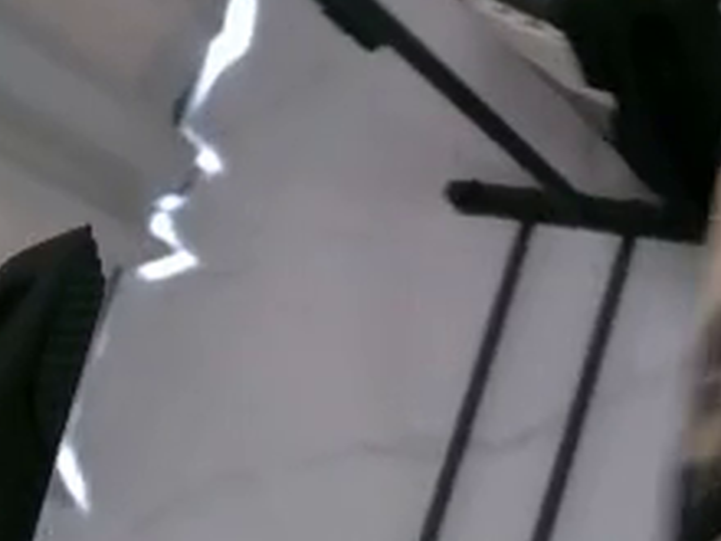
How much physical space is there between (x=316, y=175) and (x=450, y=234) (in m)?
0.261

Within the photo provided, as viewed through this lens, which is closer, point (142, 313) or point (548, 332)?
point (548, 332)

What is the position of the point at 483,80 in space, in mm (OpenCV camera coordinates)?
(169, -261, 1460)

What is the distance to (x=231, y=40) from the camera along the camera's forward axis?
5.683 feet

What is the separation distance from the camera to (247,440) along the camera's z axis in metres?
1.464

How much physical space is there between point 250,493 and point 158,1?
29.15 inches

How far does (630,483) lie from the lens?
3.775 ft

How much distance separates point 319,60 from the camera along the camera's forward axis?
1.643 meters

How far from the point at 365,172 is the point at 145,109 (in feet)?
1.161

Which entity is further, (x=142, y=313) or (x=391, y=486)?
(x=142, y=313)

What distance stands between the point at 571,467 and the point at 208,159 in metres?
0.797

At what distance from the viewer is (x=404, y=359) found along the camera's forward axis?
1.379m

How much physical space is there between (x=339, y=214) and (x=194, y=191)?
28.3cm

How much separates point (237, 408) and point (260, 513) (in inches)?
6.27

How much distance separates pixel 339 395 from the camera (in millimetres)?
1411

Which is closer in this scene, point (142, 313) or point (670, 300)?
point (670, 300)

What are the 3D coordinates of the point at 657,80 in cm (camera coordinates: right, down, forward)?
(21.2, -13.6, 75.3)

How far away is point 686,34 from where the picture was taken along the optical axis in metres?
0.758

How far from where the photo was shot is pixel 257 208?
5.266 feet

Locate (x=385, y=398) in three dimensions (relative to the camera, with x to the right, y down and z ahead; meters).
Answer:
(0.031, 0.167, 1.371)

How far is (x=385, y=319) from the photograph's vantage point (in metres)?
1.417
